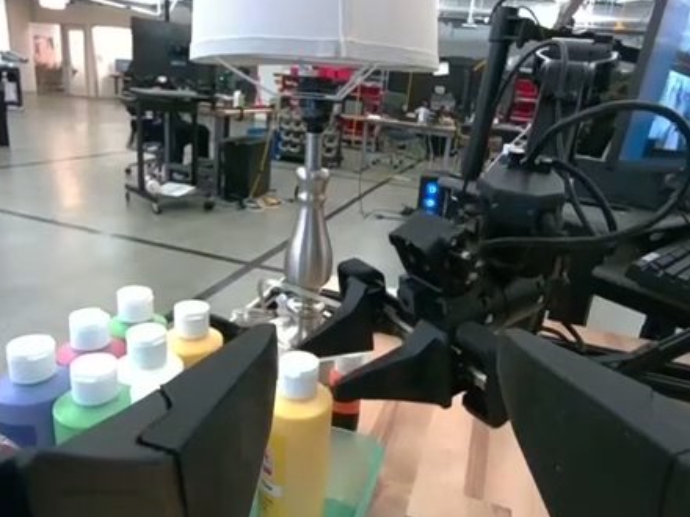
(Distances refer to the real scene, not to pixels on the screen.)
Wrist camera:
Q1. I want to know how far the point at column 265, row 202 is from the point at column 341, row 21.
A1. Taking depth into account, the point at column 265, row 202 and the point at column 341, row 21 are 433 cm apart.

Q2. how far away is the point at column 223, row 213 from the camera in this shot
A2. The distance from the camera to the point at column 223, row 213 comes out to 429 cm.

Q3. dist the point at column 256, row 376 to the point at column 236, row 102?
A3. Straight-line distance, the point at column 256, row 376 to the point at column 236, row 102: 493 cm.

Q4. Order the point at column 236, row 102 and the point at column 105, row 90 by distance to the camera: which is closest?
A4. Between the point at column 105, row 90 and the point at column 236, row 102, the nearer to the camera turns out to be the point at column 236, row 102.

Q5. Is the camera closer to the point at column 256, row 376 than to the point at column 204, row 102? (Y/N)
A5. Y

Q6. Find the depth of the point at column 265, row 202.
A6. From the lens, the point at column 265, row 202 is about 468 cm away.

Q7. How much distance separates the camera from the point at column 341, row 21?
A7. Relative to the camera, the point at column 341, row 21 sits at a depth of 41 cm.

